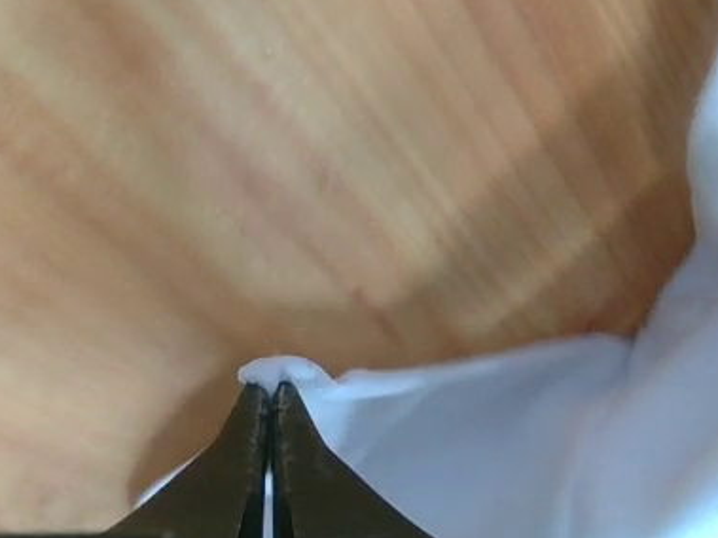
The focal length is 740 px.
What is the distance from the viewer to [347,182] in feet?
0.465

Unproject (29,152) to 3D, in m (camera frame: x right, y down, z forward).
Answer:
(-0.053, -0.019, 0.115)

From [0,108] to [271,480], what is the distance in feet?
0.230

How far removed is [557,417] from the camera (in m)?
0.170

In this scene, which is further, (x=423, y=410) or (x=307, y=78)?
(x=423, y=410)

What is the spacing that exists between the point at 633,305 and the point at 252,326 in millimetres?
98

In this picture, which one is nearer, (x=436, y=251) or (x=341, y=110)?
(x=341, y=110)

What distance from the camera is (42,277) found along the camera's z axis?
0.127 metres

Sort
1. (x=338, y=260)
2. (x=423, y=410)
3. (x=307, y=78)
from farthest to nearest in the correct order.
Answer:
(x=423, y=410)
(x=338, y=260)
(x=307, y=78)

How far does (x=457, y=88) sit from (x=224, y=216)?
4.9 centimetres

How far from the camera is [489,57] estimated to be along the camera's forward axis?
0.140 m

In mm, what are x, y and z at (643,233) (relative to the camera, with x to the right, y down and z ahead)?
(65, -8, 179)

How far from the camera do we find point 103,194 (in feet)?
0.406

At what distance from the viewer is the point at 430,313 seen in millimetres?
167

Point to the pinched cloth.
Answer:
[290, 370]

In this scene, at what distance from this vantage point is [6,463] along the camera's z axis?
0.144 metres

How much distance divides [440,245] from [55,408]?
8.6 centimetres

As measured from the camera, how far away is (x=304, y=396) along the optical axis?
0.532 ft
